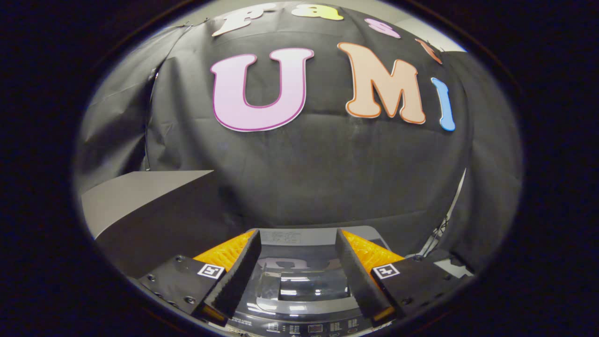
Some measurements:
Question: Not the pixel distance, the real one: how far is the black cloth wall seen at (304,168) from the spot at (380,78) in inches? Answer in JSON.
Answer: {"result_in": 15.0}

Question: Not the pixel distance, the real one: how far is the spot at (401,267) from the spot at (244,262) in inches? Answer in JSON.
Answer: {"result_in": 4.3}

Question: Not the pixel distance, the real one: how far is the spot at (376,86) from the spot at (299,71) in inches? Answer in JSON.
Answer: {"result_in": 8.6}

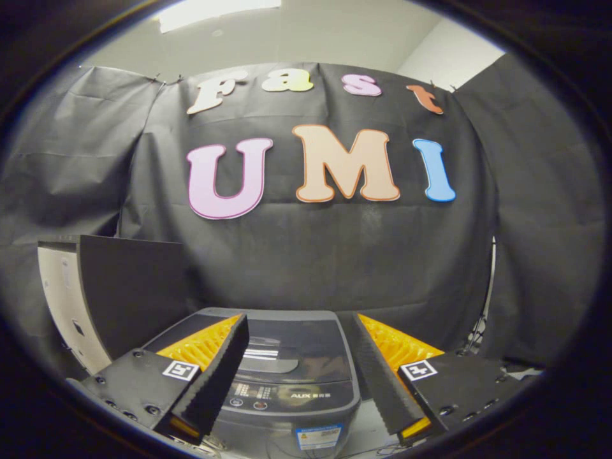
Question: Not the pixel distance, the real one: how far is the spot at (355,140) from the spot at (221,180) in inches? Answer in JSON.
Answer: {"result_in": 13.8}

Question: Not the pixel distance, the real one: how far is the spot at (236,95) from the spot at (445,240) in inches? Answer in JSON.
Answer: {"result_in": 30.0}

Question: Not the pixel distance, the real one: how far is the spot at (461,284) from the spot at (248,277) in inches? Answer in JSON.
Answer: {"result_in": 21.5}

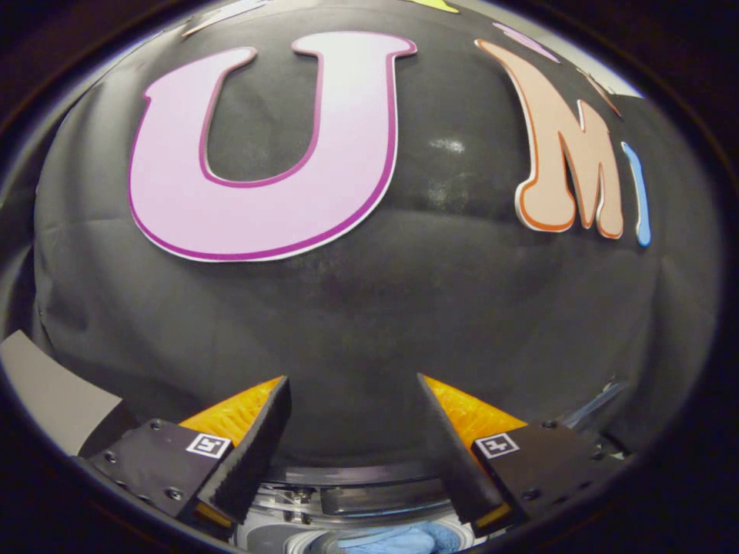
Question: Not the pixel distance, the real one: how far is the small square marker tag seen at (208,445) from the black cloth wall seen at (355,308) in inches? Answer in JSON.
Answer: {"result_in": 6.6}

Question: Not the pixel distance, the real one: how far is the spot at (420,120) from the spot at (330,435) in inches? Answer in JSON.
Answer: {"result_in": 15.9}

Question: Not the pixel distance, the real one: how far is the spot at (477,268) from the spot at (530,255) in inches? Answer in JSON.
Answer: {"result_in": 2.8}

